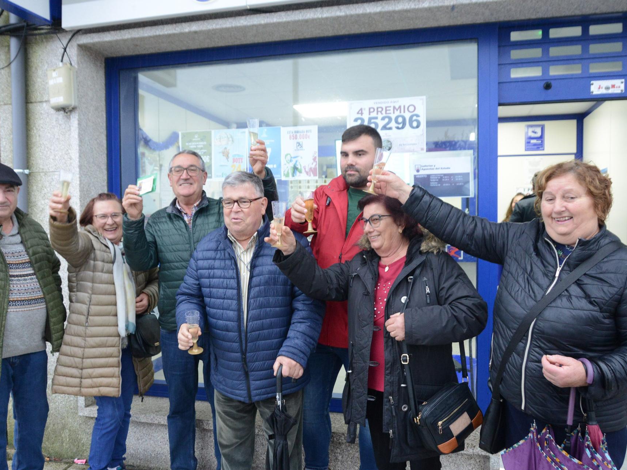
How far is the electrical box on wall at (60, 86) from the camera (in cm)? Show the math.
Endpoints: (61, 63), (63, 109)
True size ≈ 34.8 cm
Size in the image = sqrt((63 - 61)^2 + (109 - 63)^2) = 46 px
Focal length ≈ 480 px
Distance from the camera = focal length * true size / size in the image = 480 * 34.8 / 46 = 363.1 cm
